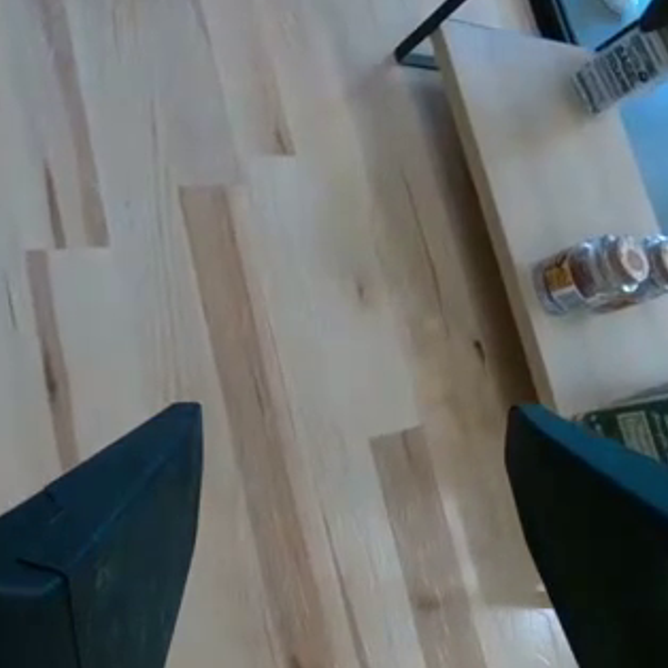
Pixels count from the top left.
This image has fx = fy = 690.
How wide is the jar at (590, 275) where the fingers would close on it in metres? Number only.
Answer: 0.047
